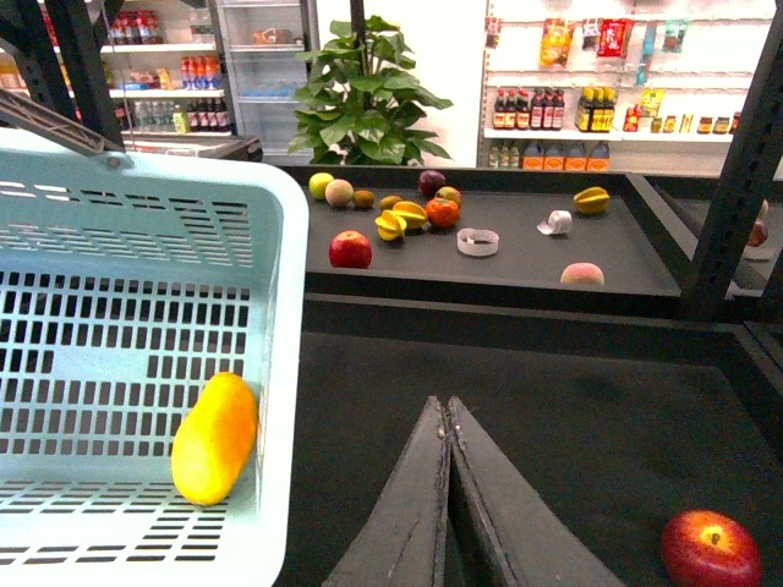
With axes x right, y down, z forward, give the vector in mm that goes from the camera to the mango.
Answer: (-144, 114, 397)
where is the red apple relative to the camera? answer as x, y, z in mm, using x right, y down, z forward.
Answer: (300, 234, 453)
